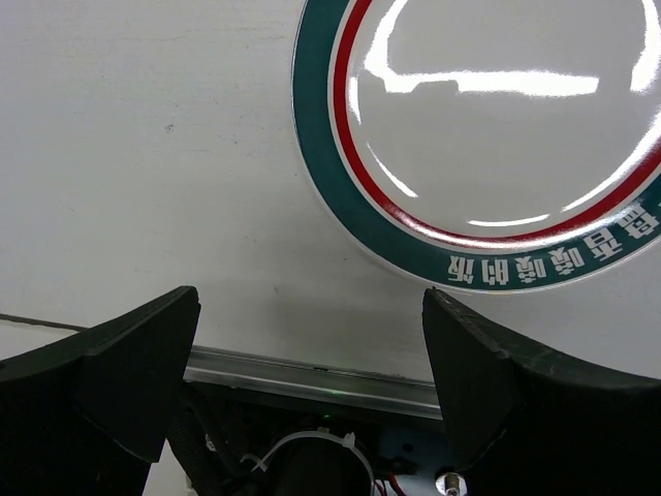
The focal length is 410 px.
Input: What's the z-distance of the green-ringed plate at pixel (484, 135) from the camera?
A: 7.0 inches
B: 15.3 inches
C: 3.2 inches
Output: A
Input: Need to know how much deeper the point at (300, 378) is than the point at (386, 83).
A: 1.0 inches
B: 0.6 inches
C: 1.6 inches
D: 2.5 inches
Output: D
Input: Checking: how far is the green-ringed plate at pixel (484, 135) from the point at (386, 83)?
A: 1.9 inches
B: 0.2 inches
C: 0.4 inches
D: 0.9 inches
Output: A
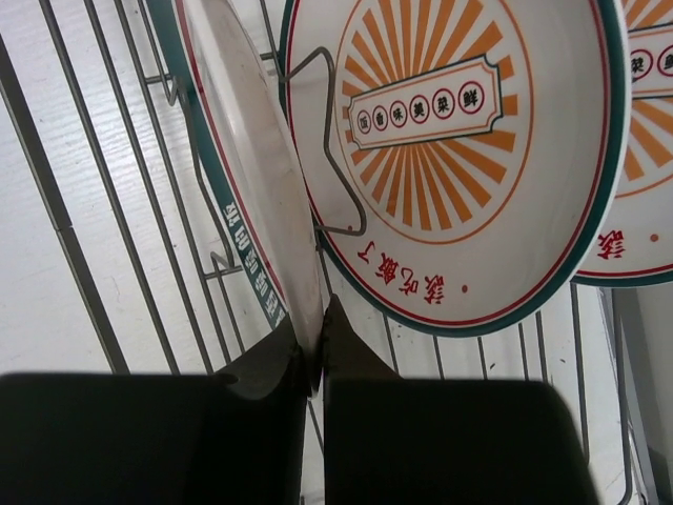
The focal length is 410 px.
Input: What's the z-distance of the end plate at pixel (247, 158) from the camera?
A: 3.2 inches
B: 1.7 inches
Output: A
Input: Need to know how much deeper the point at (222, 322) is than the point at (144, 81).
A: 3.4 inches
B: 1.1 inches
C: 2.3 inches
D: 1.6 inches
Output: D
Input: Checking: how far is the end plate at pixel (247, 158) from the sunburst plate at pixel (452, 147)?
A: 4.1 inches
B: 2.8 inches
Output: A
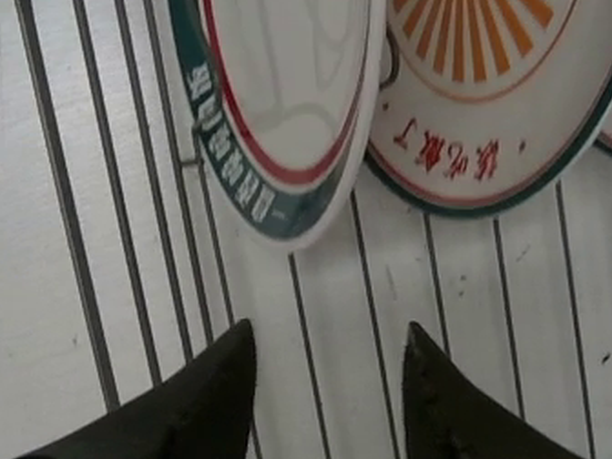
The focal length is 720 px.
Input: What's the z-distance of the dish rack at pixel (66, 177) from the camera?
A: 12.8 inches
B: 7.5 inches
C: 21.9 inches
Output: A
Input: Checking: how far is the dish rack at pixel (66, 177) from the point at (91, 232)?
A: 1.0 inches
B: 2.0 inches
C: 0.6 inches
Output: A
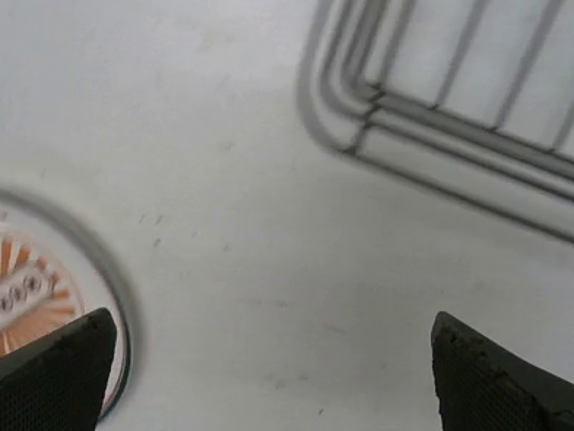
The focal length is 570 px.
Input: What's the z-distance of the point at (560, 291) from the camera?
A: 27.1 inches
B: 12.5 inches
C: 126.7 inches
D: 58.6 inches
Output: B
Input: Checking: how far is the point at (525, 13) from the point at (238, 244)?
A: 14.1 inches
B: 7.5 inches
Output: B
